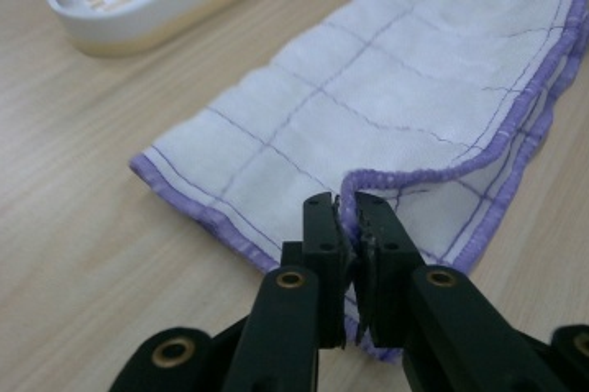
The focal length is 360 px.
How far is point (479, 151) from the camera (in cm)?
16.0
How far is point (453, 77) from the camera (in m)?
0.194
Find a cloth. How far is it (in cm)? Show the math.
Position in the image: (392, 91)
Endpoints: (163, 136), (545, 136)
Size in the image = 545 - 163 = 382 px
Real size: about 18.4 cm
Depth = focal length * real size / size in the image = 360 * 18.4 / 382 = 17.3 cm
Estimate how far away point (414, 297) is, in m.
0.069
